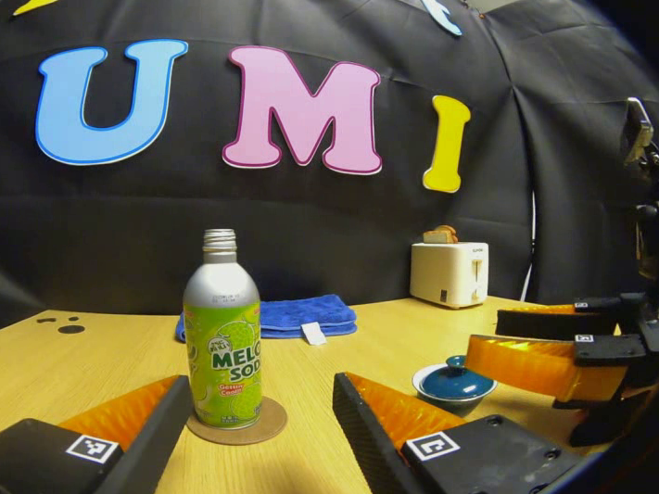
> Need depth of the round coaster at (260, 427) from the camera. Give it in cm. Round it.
Estimated at 21 centimeters.
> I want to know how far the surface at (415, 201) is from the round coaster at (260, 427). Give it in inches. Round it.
I get 23 inches.
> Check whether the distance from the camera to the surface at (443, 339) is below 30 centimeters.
no
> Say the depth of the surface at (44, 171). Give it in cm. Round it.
32 centimeters, roughly.
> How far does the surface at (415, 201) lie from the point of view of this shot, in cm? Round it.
I'd say 65 centimeters.
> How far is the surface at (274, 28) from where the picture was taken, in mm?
I'd estimate 432 millimeters.
